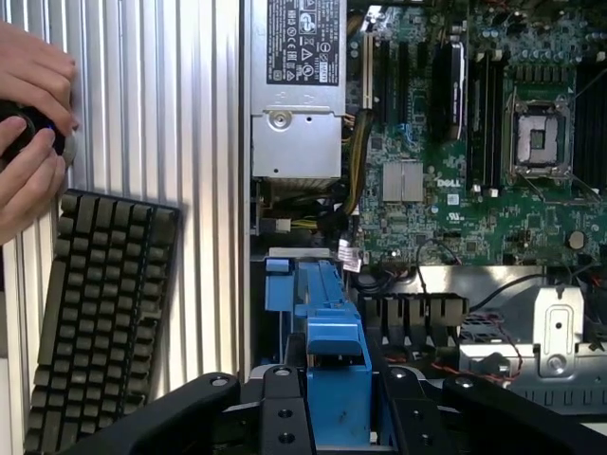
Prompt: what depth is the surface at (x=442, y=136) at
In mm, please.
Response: ~363mm.

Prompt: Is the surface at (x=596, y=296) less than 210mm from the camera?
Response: No.

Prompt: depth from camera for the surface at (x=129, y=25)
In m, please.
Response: ~0.417m.

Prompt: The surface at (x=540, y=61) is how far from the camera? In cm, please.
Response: ~41.4cm.

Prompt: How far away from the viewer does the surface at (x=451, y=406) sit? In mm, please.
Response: ~99mm.

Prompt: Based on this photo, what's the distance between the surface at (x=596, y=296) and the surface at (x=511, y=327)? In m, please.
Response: ~0.141m.

